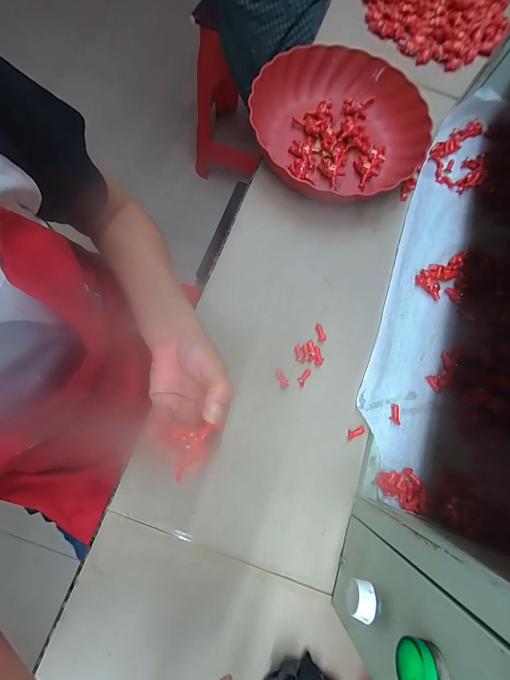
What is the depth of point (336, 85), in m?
0.37
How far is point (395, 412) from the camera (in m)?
0.32
